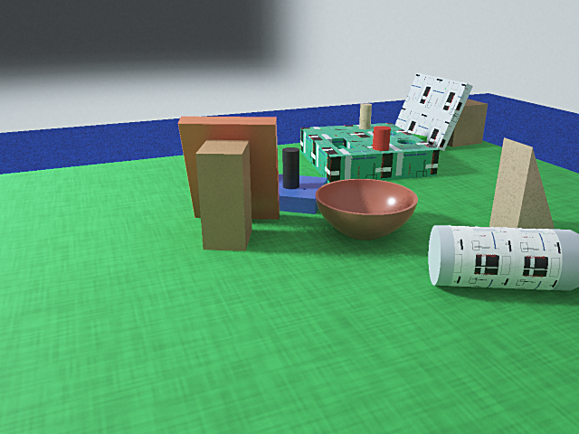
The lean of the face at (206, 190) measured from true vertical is 0 deg.
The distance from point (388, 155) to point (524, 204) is 28.2 cm.
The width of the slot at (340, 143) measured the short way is 3.3 cm.
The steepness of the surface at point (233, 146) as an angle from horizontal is 0 deg.
